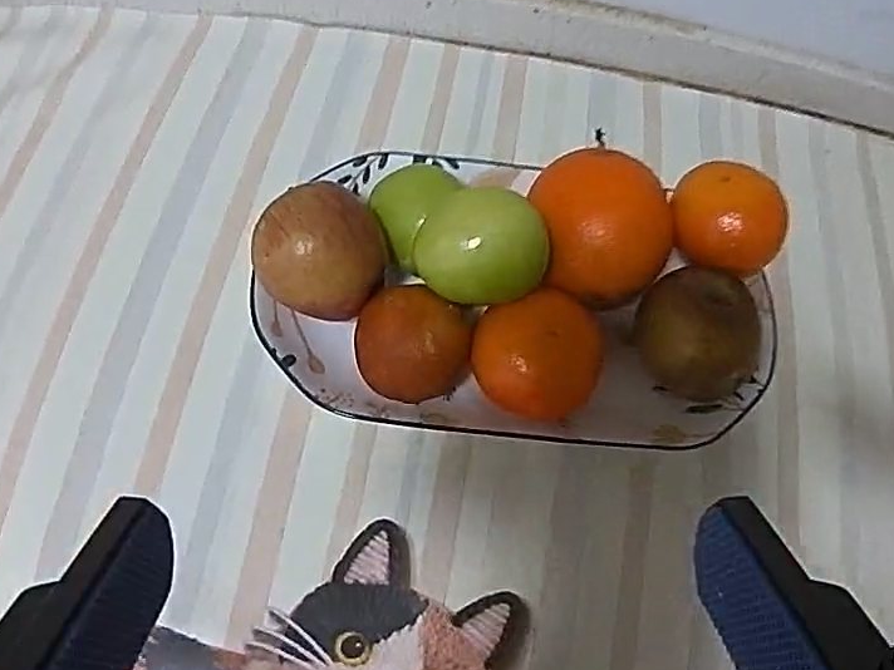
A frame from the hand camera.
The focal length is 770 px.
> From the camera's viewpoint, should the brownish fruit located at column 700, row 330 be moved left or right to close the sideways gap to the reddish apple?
Left
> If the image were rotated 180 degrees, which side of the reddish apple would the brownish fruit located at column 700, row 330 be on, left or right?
Left
